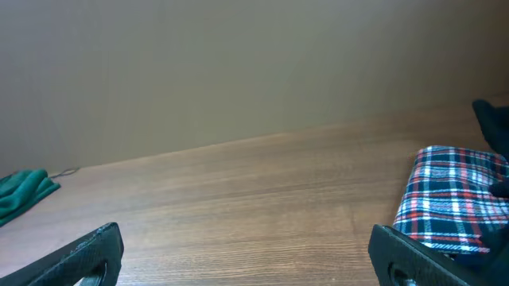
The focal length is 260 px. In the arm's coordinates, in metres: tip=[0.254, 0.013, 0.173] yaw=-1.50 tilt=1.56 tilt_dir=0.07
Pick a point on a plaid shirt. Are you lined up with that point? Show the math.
Plaid shirt: at (449, 210)
Going straight down, the gripper lands: below the picture
Gap right in the picture ≈ 0.182 m
Gap up in the picture ≈ 0.145 m
Picture right, in the arm's axes = (cos(yaw), sin(yaw)) = (cos(-1.50), sin(-1.50)) = (0.071, -0.997)
Picture up, in the arm's axes = (-sin(yaw), cos(yaw)) = (0.997, 0.071)
Move = gap right × picture right + gap up × picture up = 0.182 × (0.071, -0.997) + 0.145 × (0.997, 0.071) = (0.157, -0.171) m
Goal = tip + move = (0.254, 0.013) + (0.157, -0.171) = (0.411, -0.158) m
Distance to move = √(0.157² + (-0.171)²) = 0.232 m
Lined up (within 0.02 m)? 0.232 ≥ 0.02, so no
